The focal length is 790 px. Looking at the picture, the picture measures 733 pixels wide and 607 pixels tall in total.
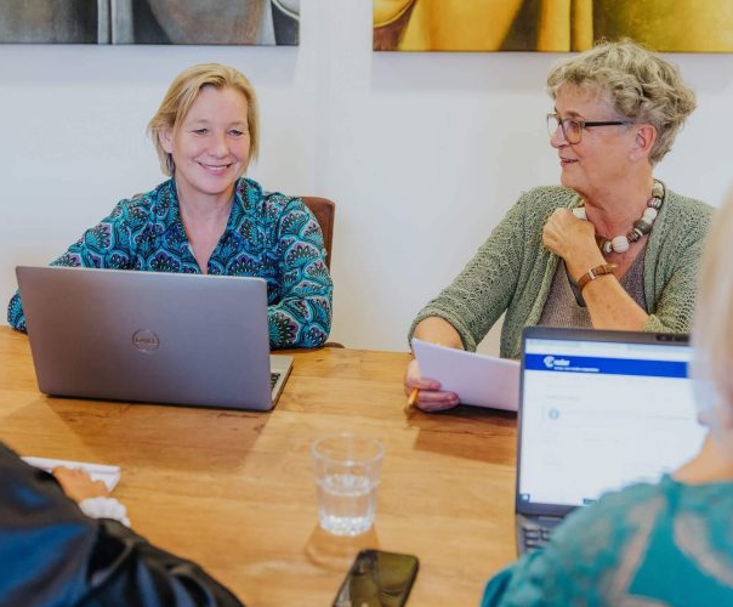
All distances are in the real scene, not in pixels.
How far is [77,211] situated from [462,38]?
141 centimetres

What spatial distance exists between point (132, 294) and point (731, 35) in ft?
5.98

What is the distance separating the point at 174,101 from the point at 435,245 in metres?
0.96

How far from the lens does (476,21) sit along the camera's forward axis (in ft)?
7.54

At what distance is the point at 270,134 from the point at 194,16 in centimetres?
41

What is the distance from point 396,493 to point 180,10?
1.90 meters

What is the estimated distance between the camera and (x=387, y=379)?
1.46m

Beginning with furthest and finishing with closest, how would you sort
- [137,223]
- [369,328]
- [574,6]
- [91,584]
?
[369,328] > [574,6] > [137,223] > [91,584]

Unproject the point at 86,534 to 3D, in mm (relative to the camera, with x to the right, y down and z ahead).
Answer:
(-234, 193, 670)

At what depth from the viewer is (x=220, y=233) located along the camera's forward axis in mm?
1933

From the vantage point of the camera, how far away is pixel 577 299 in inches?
67.2

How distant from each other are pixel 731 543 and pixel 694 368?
141 mm

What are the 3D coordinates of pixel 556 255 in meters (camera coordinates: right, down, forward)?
(0.42, -0.11, 1.73)

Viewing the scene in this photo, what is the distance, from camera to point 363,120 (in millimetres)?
2475

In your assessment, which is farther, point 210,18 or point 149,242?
point 210,18

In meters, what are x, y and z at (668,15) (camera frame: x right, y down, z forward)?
(0.84, -0.80, 2.19)

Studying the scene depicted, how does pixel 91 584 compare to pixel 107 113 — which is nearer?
pixel 91 584

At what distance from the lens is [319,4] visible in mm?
2409

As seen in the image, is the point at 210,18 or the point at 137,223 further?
the point at 210,18

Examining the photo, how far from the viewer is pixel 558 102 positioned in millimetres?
1696

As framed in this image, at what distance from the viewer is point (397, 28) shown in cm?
235

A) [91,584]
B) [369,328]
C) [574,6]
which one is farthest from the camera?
[369,328]

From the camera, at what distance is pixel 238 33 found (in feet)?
7.93
